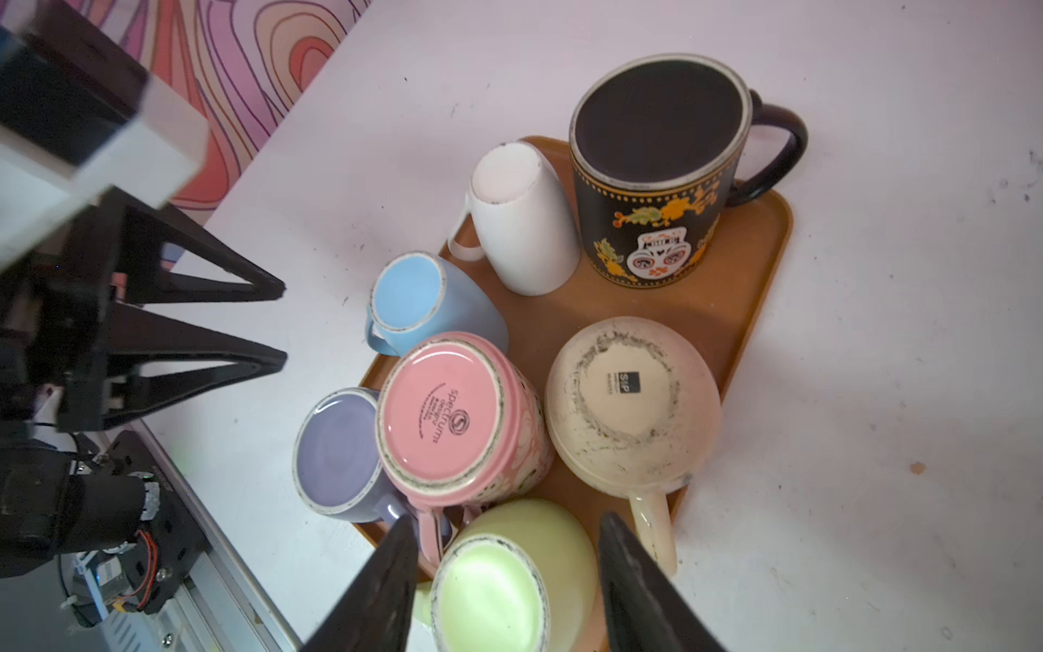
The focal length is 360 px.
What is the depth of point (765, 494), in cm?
23.2
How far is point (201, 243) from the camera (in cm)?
19.7
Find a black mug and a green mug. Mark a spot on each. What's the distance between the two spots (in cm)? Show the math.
Black mug: pixel (658, 169), depth ≈ 20.6 cm
Green mug: pixel (496, 598), depth ≈ 16.4 cm
Offset across the image ≈ 21.8 cm
Depth offset = 20.6 - 16.4 = 4.2 cm
Total distance = sqrt(offset across the image^2 + depth offset^2) = sqrt(21.8^2 + 4.2^2) = 22.2 cm
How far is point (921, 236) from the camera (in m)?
0.255
